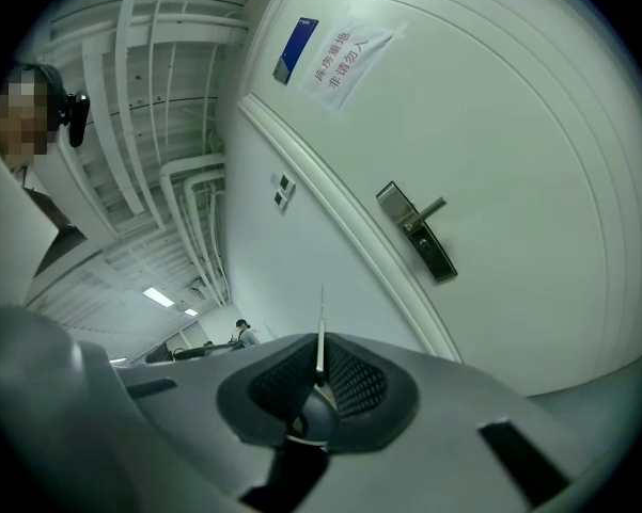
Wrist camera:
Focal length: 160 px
In terms of distance from the camera, does the spot at pixel (339, 170) exceed the spot at pixel (212, 275)?
No.
I'd like to know the distance between the spot at pixel (263, 195) and the spot at pixel (369, 126). In mm, please.
Approximately 699 millimeters.
As seen in the photo, which lies farther from the camera: the spot at pixel (282, 233) or the spot at pixel (369, 126)?
Farther: the spot at pixel (282, 233)
